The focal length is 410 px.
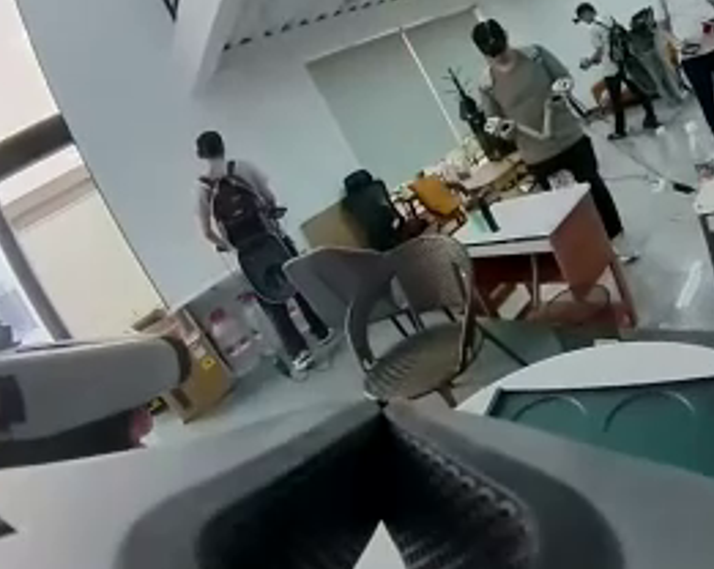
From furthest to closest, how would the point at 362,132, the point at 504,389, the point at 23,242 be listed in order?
the point at 362,132 > the point at 23,242 > the point at 504,389

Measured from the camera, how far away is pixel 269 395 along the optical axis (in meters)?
2.79

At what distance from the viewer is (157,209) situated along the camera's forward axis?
11.870 feet

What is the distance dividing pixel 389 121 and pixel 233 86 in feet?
6.31

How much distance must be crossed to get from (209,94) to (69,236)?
1911mm

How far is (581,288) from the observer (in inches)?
60.85

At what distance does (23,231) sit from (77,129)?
3.485ft

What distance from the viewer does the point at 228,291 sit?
343.1cm

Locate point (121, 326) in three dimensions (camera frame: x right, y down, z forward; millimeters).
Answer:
(-2237, 461, 3744)

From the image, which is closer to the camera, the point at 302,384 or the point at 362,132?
the point at 302,384

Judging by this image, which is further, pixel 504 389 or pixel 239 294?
pixel 239 294

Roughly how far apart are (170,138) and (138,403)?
4053 mm

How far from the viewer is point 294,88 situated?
13.467 ft

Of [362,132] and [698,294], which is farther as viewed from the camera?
[362,132]

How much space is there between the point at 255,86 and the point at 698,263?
4099 mm

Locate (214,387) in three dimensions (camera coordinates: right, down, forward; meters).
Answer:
(-1.074, 0.795, 3.105)

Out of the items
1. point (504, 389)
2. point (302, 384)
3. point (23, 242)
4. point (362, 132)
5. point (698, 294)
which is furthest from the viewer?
point (362, 132)

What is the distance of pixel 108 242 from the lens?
3631 mm

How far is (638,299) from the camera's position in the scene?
191.1 cm

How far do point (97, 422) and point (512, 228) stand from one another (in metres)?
1.70

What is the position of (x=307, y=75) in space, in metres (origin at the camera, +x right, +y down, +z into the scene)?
(-0.579, -2.290, 4.153)

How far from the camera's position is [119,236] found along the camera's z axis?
3.67 metres

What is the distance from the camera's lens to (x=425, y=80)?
16.057 ft
